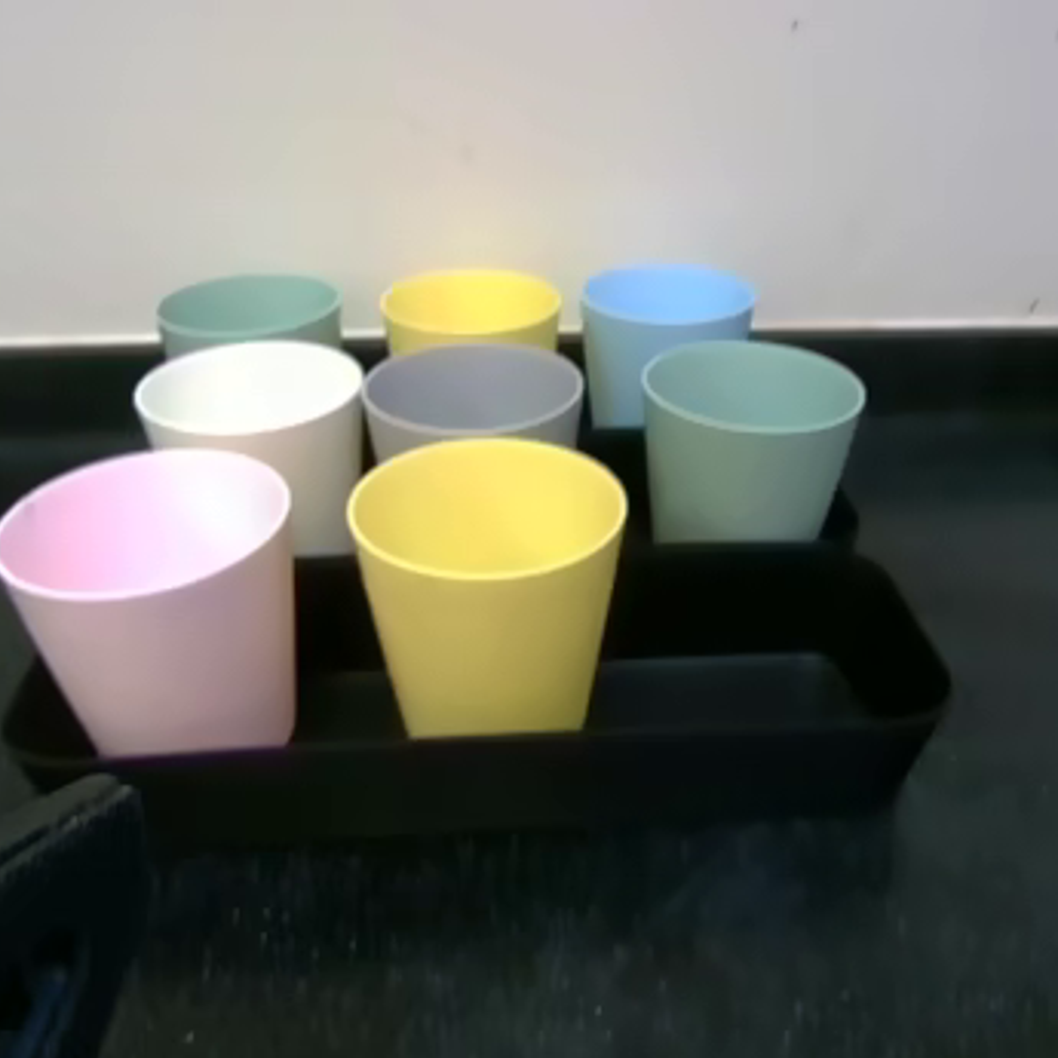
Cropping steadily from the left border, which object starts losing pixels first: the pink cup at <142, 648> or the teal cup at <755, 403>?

the pink cup

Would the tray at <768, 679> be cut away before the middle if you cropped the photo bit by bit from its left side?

no

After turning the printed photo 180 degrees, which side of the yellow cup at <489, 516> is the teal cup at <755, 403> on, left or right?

left

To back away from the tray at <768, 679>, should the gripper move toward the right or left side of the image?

left

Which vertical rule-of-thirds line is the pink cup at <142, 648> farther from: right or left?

right

